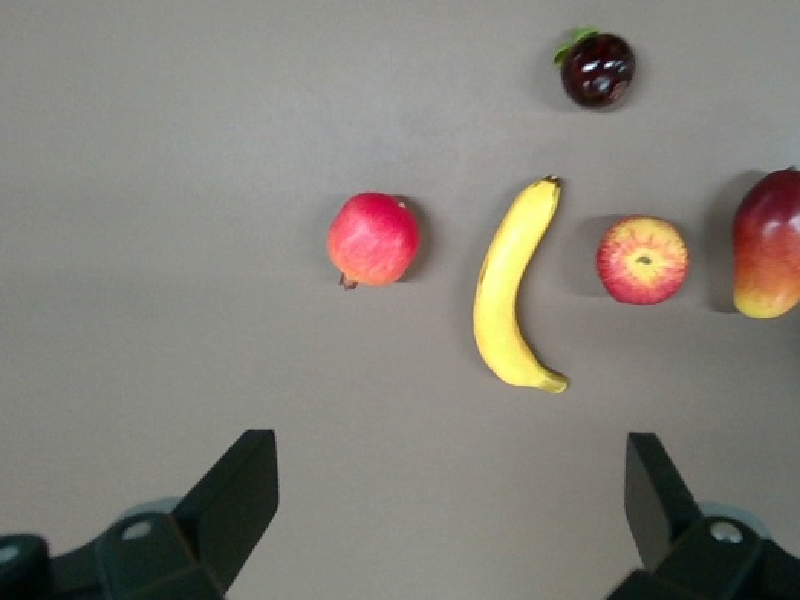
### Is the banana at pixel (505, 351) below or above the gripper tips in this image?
In the image, the banana at pixel (505, 351) is above the gripper tips.

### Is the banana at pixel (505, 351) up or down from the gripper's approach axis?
It's down.

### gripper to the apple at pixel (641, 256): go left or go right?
right

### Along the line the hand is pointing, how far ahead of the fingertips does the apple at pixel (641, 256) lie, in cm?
Close to 30.1 cm.

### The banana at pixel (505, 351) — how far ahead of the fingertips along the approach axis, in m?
0.345 m from the fingertips.

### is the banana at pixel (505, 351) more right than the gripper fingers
Yep

